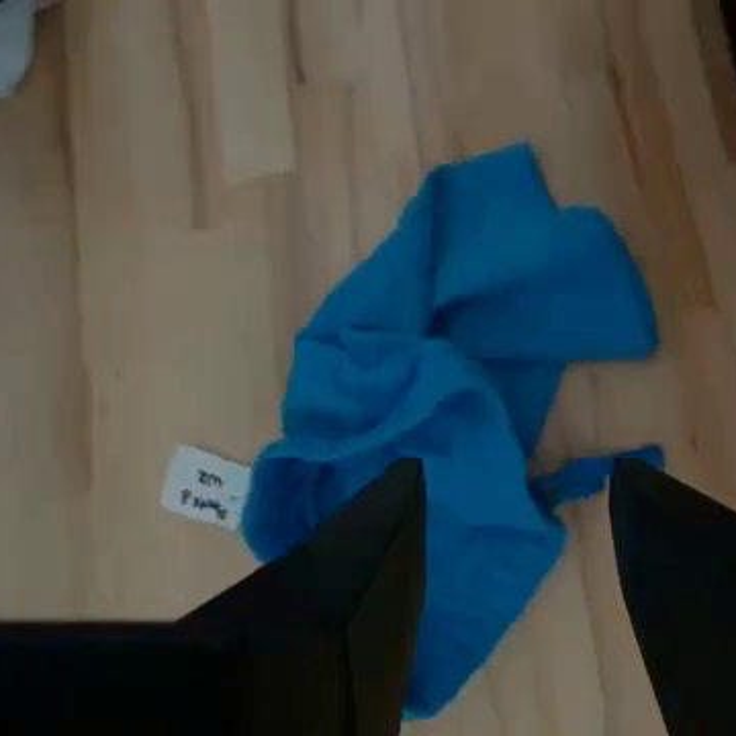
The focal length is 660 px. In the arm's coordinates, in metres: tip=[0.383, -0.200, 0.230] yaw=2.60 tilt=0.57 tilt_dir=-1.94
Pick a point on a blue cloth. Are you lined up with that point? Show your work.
Blue cloth: at (497, 293)
Going straight down, the gripper lands at: (518, 498)
Offset right in the picture ≈ -0.009 m
Offset up in the picture ≈ 0.098 m
Picture right, in the arm's axes = (cos(yaw), sin(yaw)) = (cos(2.60), sin(2.60)) = (-0.857, 0.516)
Picture up, in the arm's axes = (-sin(yaw), cos(yaw)) = (-0.516, -0.857)
Move = offset right × picture right + offset up × picture up = -0.009 × (-0.857, 0.516) + 0.098 × (-0.516, -0.857) = (-0.043, -0.089) m
Target = tip + move = (0.383, -0.200) + (-0.043, -0.089) = (0.340, -0.289) m
Length of the move = √((-0.043)² + (-0.089)²) = 0.099 m
Lined up (within 0.02 m)? 0.099 ≥ 0.02, so no
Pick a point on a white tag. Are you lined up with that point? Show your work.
White tag: at (207, 481)
Going straight down, the gripper lands at: (518, 498)
Offset right in the picture ≈ -0.165 m
Offset up in the picture ≈ 0.009 m
Picture right, in the arm's axes = (cos(yaw), sin(yaw)) = (cos(2.60), sin(2.60)) = (-0.857, 0.516)
Picture up, in the arm's axes = (-sin(yaw), cos(yaw)) = (-0.516, -0.857)
Move = offset right × picture right + offset up × picture up = -0.165 × (-0.857, 0.516) + 0.009 × (-0.516, -0.857) = (0.137, -0.093) m
Target = tip + move = (0.383, -0.200) + (0.137, -0.093) = (0.520, -0.293) m
Length of the move = √(0.137² + (-0.093)²) = 0.166 m
Lined up (within 0.02 m)? 0.166 ≥ 0.02, so no
